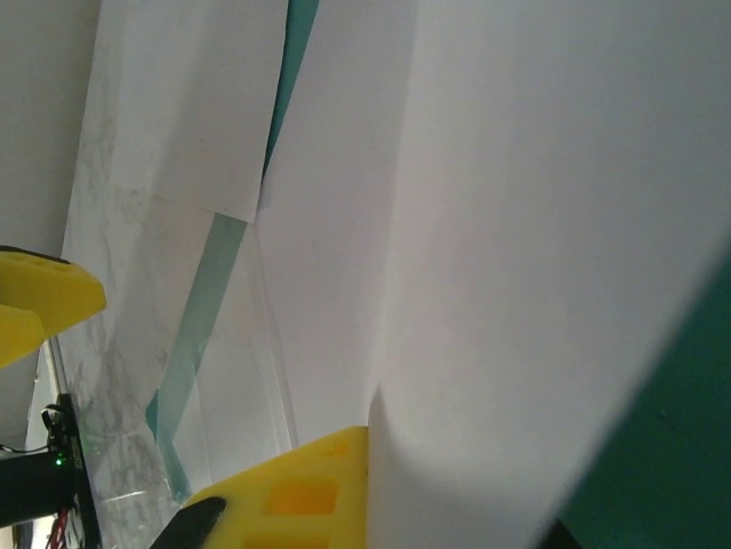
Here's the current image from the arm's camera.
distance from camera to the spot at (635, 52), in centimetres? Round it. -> 9 cm
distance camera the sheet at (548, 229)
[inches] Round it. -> 4 in
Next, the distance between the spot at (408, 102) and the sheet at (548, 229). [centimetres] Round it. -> 6 cm
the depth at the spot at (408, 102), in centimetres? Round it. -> 14 cm
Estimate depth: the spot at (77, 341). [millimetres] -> 496 mm
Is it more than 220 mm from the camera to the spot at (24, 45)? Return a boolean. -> true
